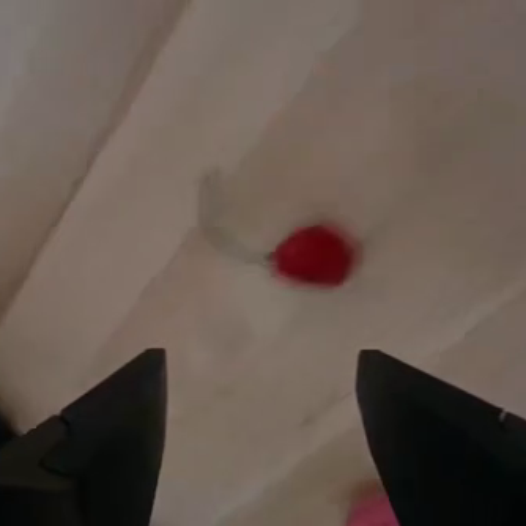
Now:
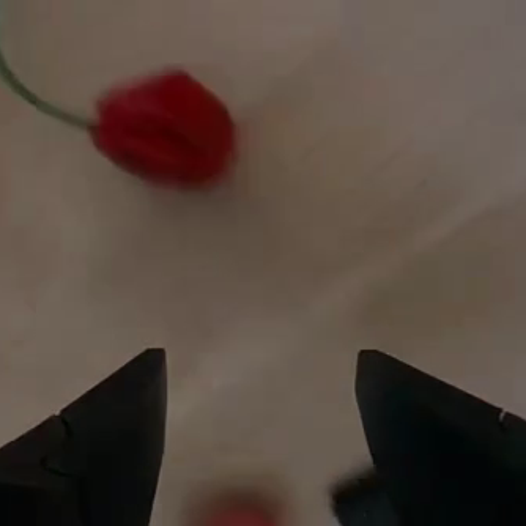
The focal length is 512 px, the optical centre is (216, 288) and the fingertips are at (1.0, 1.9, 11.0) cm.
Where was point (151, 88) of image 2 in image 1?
[298, 239]
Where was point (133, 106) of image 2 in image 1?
[288, 252]
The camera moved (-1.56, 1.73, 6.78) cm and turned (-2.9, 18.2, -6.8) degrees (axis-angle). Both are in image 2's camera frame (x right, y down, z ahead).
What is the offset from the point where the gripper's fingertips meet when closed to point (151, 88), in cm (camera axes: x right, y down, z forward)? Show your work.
Match in image 1: (298, 239)
Lens distortion: small
Without the rotation = (298, 239) rotated by (2.9, -18.2, 6.8) degrees = (141, 213)
Parallax in y = 213 - 88 = 125 px
Pixels from centre = 213 - 288 = -75 px
Depth = (focal length * move down - pixels from centre * move ahead) / parallax = (512 * 1.73 - (-75) * 6.78) / 125 = (885.76 - (-508.5)) / 125 = 1394.26 / 125 = 11.2 cm
Right of the camera = (x - centre x) * depth / focal length = (151 - 216) * 11.2 / 512 = -1.4 cm
Down from the camera = (y - centre y) * depth / focal length = (88 - 288) * 11.2 / 512 = -4.4 cm
From the fingertips = (right, down, depth) - fingertips = (-1.4, -4.4, 11.2) - (1.0, 1.9, 11.0) = (-2.4, -6.3, 0.2) cm
Between the fingers? no
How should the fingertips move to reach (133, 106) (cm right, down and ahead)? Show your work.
Match in image 1: (288, 252)
Lens distortion: small
Without the rotation = (288, 252) rotated by (2.9, -18.2, 6.8) degrees = (130, 225)
Parallax in y = 225 - 106 = 119 px
Pixels from centre = 225 - 288 = -63 px
Depth = (focal length * move down - pixels from centre * move ahead) / parallax = (512 * 1.73 - (-63) * 6.78) / 119 = (885.76 - (-427.14)) / 119 = 1312.9 / 119 = 11.0 cm
Right of the camera = (x - centre x) * depth / focal length = (133 - 216) * 11.0 / 512 = -1.8 cm
Down from the camera = (y - centre y) * depth / focal length = (106 - 288) * 11.0 / 512 = -3.9 cm
From the fingertips = (right, down, depth) - fingertips = (-1.8, -3.9, 11.0) - (1.0, 1.9, 11.0) = (-2.8, -5.8, 0.0) cm
Between the fingers? no
